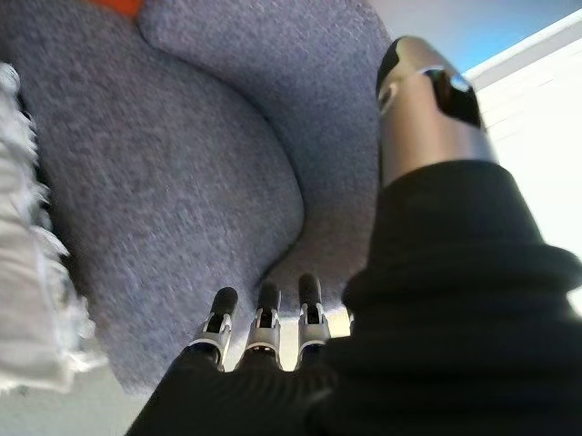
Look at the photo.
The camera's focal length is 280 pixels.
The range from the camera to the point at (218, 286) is 17 in.
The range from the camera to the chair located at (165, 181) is 16 in.
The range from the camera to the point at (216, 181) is 20 in.
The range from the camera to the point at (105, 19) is 17 in.
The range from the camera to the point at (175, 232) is 16 in.
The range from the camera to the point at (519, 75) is 44 in.
